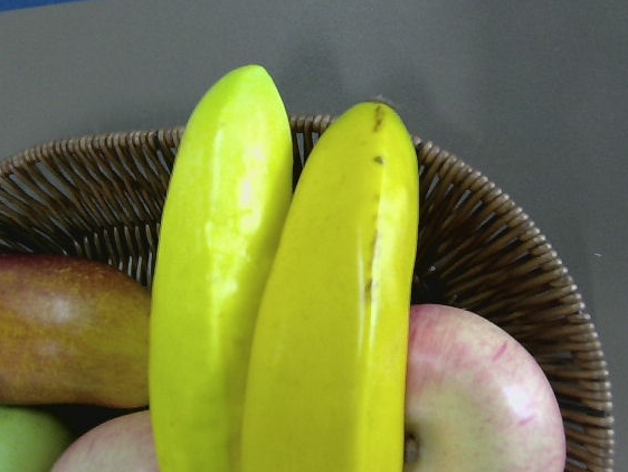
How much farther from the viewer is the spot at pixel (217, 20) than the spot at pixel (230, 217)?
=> 10.8 cm
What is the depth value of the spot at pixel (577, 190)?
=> 22.1 cm
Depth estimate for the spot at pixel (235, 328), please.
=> 14.6 cm
